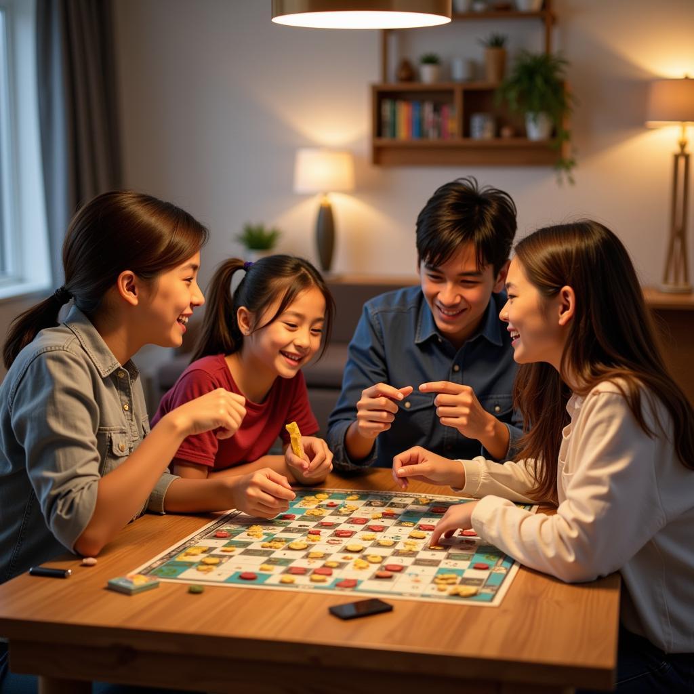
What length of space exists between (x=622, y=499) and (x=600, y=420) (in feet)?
0.40

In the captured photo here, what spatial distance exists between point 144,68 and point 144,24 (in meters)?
0.25

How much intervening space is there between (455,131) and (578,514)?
3.98 metres

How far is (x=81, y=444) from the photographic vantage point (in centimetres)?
141

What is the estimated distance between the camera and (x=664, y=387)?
54.6 inches

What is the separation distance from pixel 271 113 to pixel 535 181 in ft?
5.36

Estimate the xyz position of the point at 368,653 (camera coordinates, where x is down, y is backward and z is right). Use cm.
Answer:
(36, -105, 2)

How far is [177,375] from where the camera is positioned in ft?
14.3

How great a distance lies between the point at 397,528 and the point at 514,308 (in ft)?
1.40

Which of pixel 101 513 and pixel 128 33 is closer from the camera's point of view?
pixel 101 513

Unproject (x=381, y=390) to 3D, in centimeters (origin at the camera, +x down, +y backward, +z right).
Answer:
(8, -178, 7)

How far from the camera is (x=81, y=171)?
196 inches

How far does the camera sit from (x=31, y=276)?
5145 mm

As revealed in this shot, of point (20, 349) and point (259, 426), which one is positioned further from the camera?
point (259, 426)

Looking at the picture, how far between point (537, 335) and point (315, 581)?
576mm

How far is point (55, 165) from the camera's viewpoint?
490cm

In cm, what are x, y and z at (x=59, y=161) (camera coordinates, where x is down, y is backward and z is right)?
(-100, -488, -155)

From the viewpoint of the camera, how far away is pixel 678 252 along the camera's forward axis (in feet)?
16.3

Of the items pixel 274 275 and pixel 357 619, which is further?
pixel 274 275

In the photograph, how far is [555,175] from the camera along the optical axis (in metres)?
5.12

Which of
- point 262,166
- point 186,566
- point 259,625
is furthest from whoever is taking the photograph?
point 262,166

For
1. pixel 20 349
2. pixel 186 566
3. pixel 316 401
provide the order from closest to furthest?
pixel 186 566 < pixel 20 349 < pixel 316 401

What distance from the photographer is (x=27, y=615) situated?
3.79 feet
